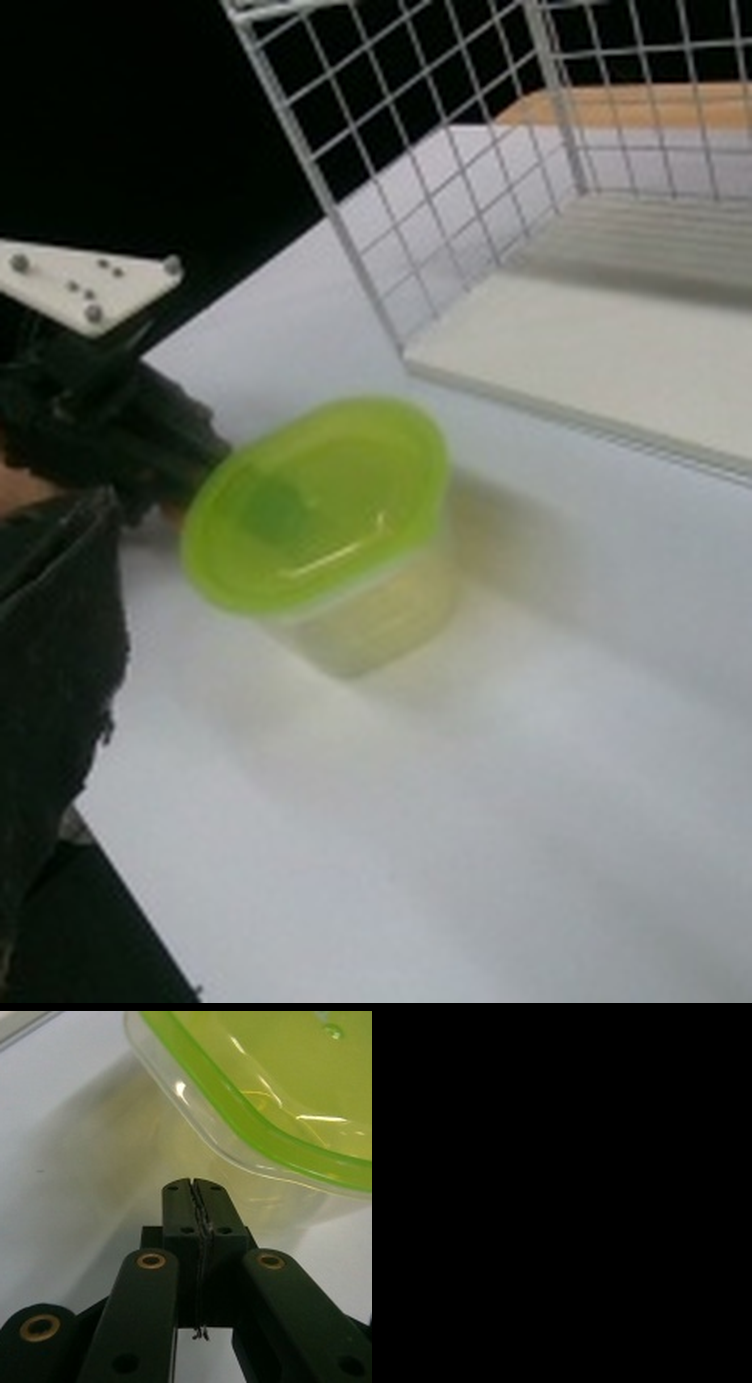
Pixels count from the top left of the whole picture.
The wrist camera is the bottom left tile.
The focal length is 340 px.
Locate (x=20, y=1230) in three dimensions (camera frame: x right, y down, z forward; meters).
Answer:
(-0.054, 0.011, 0.106)

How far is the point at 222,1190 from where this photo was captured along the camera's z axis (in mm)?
98

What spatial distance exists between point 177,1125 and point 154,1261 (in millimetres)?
76

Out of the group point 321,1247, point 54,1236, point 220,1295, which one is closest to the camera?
point 220,1295

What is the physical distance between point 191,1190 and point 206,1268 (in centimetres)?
2.9

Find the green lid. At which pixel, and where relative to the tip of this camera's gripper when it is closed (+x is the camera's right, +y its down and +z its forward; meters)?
[327, 1104], offset (0.067, -0.051, 0.056)

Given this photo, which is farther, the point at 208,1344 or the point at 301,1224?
the point at 301,1224

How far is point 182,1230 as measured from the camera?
0.08m

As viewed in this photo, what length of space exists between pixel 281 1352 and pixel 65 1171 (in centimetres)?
9.5

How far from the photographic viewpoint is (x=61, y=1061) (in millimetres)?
144

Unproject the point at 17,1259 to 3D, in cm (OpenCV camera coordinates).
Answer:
(-5.3, 2.0, 10.2)

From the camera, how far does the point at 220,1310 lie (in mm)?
79

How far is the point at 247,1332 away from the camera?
72 millimetres

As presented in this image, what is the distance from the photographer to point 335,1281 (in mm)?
125

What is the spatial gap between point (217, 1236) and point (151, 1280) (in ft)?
0.06

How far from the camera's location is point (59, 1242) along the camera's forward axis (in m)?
0.11

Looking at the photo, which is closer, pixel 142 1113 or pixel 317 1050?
pixel 142 1113

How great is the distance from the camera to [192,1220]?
83 millimetres
